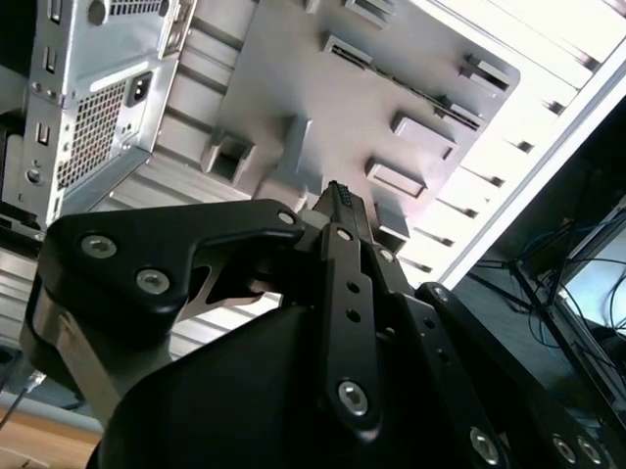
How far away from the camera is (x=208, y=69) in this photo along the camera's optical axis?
1.081 feet

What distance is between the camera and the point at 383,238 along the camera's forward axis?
1.304 feet

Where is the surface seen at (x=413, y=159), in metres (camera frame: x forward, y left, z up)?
(0.357, -0.093, 0.070)

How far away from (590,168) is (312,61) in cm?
125.3

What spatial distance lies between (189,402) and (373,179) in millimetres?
317

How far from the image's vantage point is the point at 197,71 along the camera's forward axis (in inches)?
13.05

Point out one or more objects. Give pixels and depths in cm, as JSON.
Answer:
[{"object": "plate", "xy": [322, 109], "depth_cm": 33.7}]

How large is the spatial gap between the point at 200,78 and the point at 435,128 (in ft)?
0.690

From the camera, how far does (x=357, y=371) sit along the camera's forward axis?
71mm

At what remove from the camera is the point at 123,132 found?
0.316 meters

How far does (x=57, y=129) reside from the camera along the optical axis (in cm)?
18.6

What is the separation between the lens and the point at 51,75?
6.78 inches

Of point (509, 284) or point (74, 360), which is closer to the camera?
point (74, 360)

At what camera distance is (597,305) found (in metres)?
1.339

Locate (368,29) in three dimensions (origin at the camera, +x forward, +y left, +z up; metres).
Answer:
(0.303, -0.044, 0.162)

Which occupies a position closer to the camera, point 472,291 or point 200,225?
point 200,225

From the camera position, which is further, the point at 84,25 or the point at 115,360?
the point at 84,25
